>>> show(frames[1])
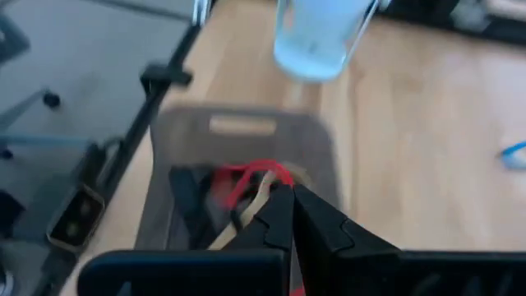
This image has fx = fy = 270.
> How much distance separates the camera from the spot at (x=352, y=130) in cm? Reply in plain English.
31.8 cm from the camera.
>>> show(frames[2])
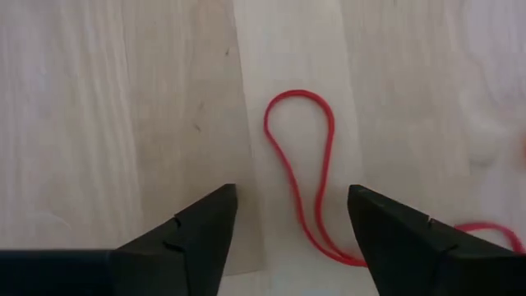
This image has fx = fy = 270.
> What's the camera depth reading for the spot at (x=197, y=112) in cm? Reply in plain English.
Close to 9.8 cm.
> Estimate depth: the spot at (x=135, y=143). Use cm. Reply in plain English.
Close to 9.7 cm.
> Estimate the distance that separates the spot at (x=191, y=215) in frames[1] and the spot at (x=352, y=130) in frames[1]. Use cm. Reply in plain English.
roughly 20.8 cm
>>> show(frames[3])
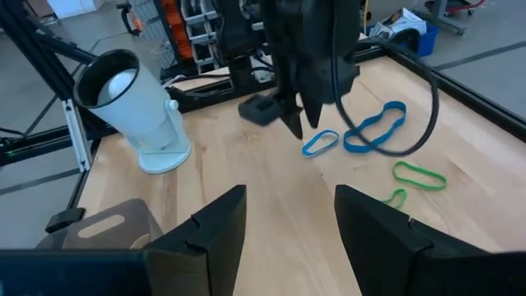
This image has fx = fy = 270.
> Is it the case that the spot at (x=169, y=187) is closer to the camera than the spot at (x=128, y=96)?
no
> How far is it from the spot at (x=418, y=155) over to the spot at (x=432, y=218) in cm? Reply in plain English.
roughly 11.1 cm
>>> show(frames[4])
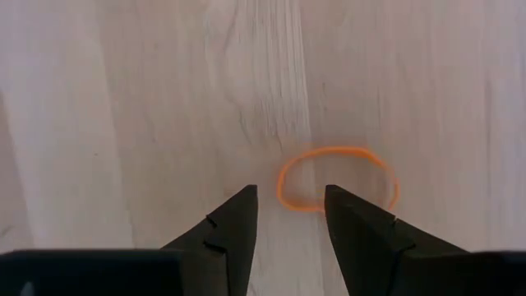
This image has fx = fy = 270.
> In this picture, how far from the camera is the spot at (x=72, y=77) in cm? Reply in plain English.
It's 12.4 cm away.
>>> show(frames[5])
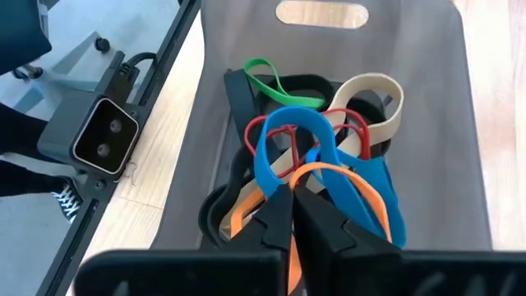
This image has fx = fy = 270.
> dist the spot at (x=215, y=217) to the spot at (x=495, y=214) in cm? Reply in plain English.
18.4 cm
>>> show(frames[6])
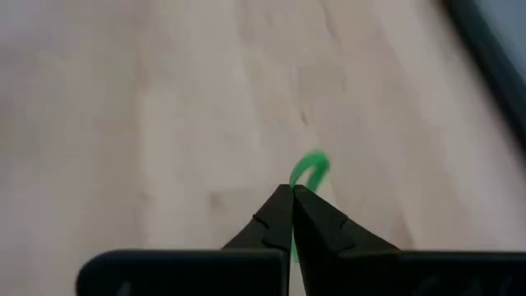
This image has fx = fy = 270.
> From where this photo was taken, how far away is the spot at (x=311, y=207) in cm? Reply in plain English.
Approximately 8.3 cm.
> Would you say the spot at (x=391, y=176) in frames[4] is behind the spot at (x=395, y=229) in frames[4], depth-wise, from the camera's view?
yes
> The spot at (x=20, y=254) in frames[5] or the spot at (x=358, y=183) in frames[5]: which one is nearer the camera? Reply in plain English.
The spot at (x=358, y=183) in frames[5] is nearer.
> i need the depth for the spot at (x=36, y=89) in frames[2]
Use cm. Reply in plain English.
It's 9.5 cm away.
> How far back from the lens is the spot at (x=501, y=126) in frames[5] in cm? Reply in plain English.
Roughly 19.9 cm from the viewpoint.
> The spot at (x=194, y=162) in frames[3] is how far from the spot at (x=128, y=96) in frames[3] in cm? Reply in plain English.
Estimated: 17.0 cm.
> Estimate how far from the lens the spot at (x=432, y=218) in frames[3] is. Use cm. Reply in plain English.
33.6 cm, roughly.
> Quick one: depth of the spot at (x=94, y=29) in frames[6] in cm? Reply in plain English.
Roughly 22.9 cm.
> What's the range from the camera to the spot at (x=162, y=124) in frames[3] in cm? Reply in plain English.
The spot at (x=162, y=124) in frames[3] sits about 45.2 cm away.
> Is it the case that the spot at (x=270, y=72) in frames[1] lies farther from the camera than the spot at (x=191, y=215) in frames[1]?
yes
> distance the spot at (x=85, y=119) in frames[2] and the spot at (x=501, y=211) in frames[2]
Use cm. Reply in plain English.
~16.3 cm
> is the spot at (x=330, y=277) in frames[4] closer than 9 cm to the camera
no
